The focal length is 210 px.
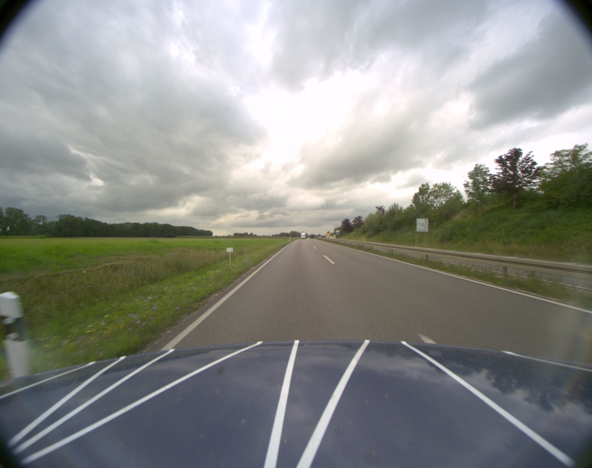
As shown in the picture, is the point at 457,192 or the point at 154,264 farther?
the point at 457,192

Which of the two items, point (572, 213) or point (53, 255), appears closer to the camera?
point (53, 255)

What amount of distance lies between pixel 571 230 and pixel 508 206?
12.0 meters

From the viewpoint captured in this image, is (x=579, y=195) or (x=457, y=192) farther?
(x=457, y=192)

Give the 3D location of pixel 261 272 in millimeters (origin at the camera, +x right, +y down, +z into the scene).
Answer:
(-1601, 1607, 9353)

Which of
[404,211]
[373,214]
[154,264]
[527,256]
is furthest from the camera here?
[373,214]

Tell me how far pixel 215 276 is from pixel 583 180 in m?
29.7

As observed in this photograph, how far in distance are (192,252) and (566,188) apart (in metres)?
32.5

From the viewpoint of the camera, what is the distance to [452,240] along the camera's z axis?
91.0ft

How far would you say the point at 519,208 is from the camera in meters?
25.7

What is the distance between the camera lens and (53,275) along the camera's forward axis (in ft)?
19.7

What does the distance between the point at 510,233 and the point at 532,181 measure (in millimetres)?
8639

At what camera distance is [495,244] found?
21569 mm

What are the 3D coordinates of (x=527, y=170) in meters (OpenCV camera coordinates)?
(26.50, -7.59, 23.93)

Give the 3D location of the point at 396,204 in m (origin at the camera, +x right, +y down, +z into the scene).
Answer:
(25.81, -8.31, 54.02)

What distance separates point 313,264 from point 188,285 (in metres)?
6.24

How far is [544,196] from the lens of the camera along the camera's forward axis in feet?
70.1

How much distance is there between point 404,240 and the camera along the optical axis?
40457mm

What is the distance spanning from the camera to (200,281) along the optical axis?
8.55 m

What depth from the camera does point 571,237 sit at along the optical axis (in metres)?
16.6

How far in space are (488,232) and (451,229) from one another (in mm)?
4631

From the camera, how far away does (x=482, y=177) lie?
94.8 ft

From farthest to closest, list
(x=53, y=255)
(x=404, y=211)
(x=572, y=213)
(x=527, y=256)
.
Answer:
1. (x=404, y=211)
2. (x=572, y=213)
3. (x=527, y=256)
4. (x=53, y=255)
